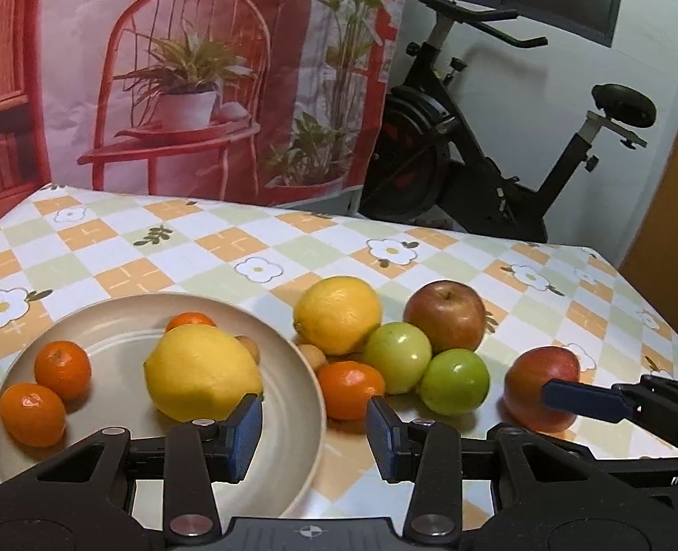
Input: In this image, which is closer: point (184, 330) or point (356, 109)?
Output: Of point (184, 330) and point (356, 109), the shallower in depth is point (184, 330).
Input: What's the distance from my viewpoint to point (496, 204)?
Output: Looking through the camera, point (496, 204) is about 123.1 cm away.
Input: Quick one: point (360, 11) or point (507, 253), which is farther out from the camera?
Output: As for point (507, 253) and point (360, 11), the farther away is point (360, 11).
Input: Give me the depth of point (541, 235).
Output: Point (541, 235) is at a depth of 120.0 cm.
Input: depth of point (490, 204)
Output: The depth of point (490, 204) is 126.2 cm.
